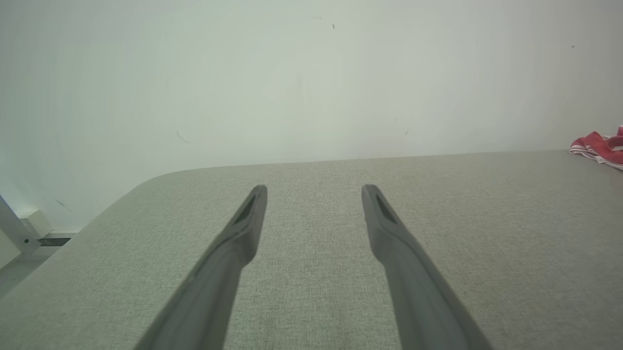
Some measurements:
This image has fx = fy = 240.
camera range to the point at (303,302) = 21 cm
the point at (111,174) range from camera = 69 cm
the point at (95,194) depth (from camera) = 71 cm
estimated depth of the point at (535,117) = 62 cm
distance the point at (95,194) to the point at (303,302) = 84 cm
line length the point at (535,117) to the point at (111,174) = 122 cm
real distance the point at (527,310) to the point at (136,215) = 48 cm
